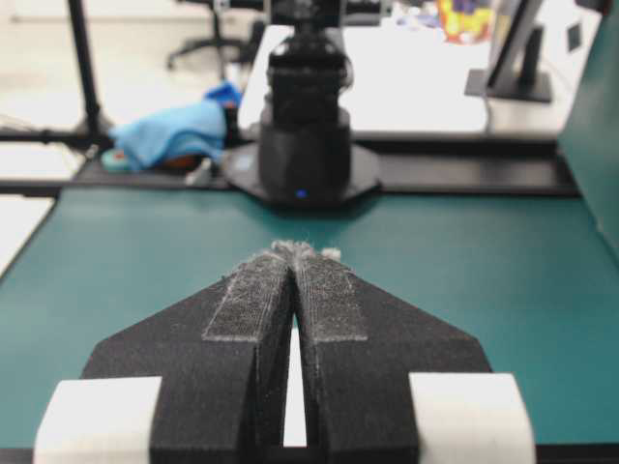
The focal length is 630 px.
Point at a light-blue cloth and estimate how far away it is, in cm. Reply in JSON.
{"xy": [175, 132], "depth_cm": 85.3}
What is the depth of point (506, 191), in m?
0.845
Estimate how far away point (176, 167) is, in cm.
88.0
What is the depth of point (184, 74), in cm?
369.7
